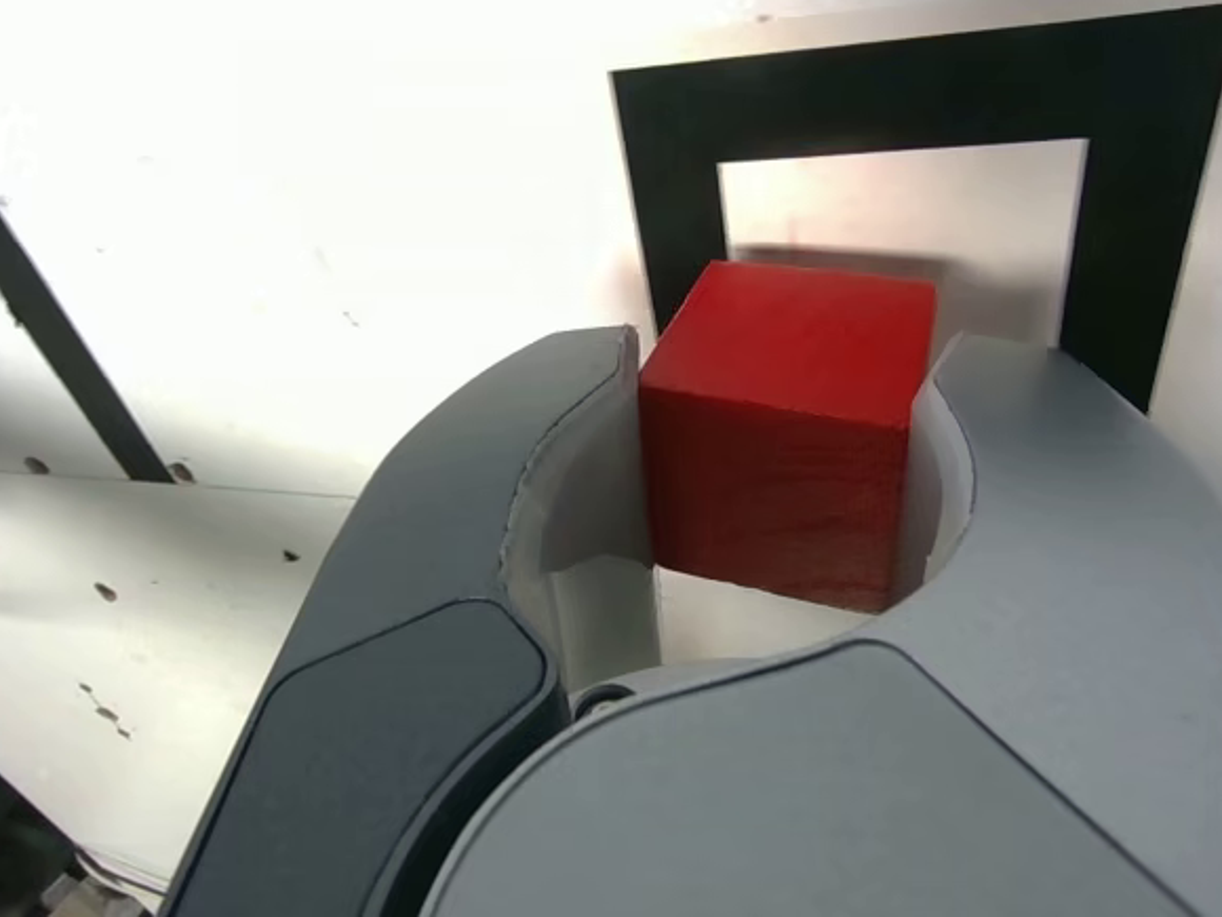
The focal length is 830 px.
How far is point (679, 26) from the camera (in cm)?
14.0
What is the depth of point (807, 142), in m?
0.146
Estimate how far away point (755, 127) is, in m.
0.147
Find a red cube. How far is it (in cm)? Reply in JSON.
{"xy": [784, 374], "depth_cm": 11.6}
